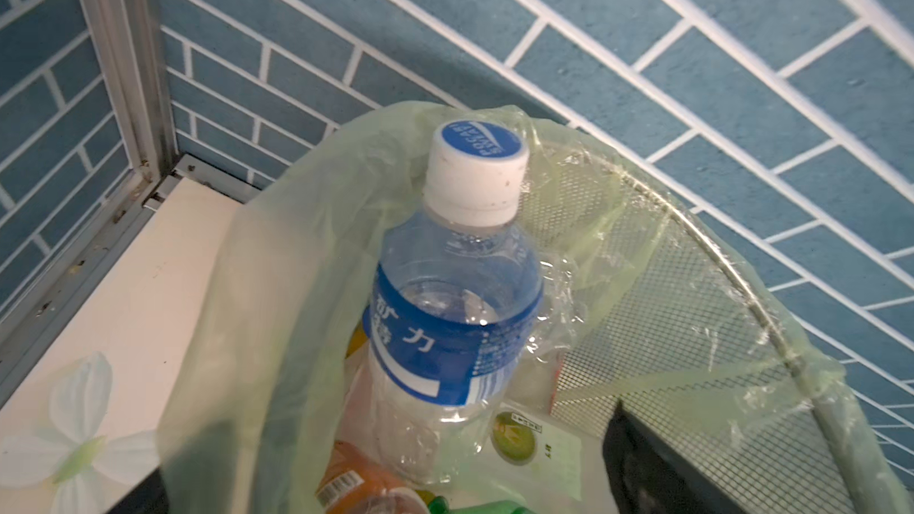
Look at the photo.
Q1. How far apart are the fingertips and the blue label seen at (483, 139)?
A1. About 7.8 centimeters.

